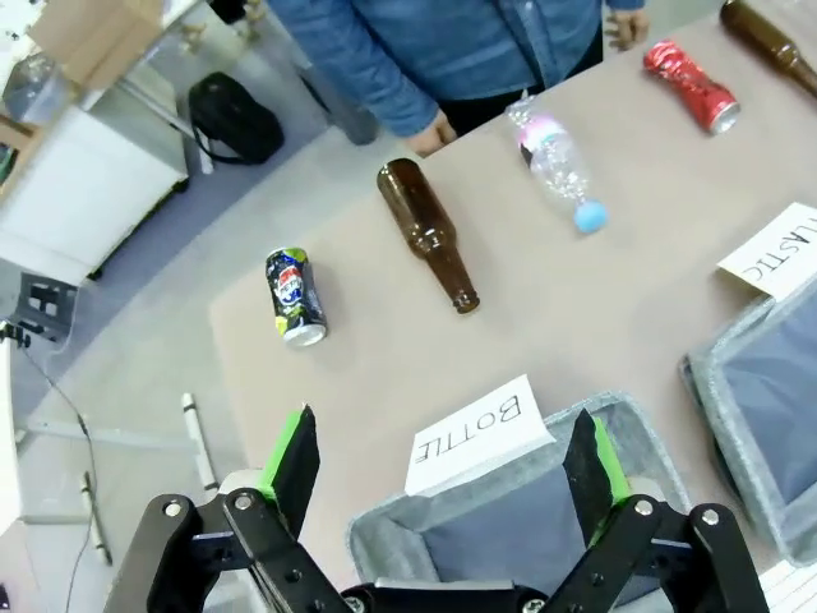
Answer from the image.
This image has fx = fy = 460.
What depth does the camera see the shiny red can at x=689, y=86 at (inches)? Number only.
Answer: 16.2
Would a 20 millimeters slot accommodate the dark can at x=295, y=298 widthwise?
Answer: no
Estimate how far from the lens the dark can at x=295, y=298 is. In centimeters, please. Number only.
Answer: 52.1
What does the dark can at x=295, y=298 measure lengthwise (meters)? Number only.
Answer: 0.121
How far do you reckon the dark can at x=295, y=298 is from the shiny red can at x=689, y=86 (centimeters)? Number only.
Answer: 51.8
